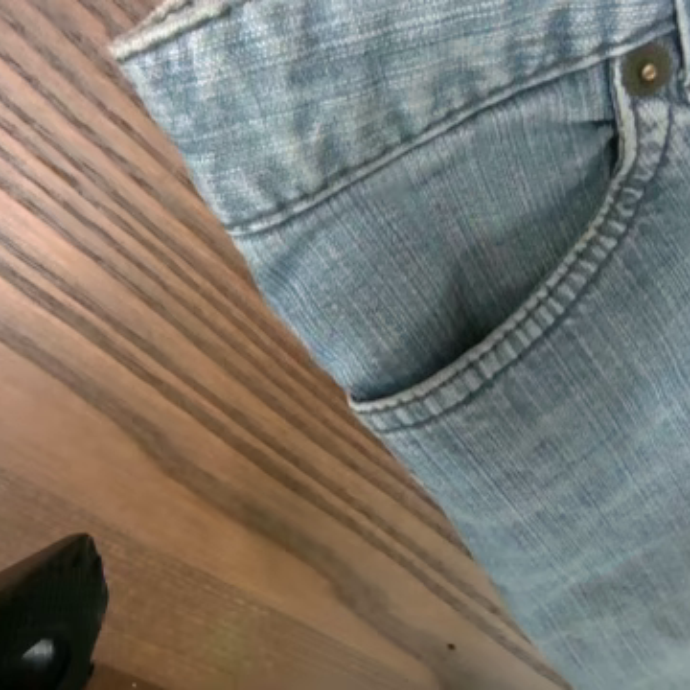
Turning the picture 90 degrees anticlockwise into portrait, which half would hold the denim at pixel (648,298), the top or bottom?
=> Top.
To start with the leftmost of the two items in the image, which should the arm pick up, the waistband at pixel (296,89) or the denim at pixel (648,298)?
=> The waistband.
